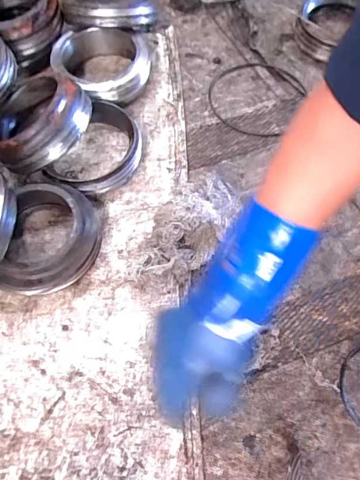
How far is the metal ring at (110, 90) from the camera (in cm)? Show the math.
Edges: (50, 64), (151, 64)
Actual size ≈ 16.5 cm
Apparent size = 151 - 50 = 101 px
Focal length ≈ 400 px
Depth = focal length · actual size / apparent size = 400 · 16.5 / 101 = 65.3 cm
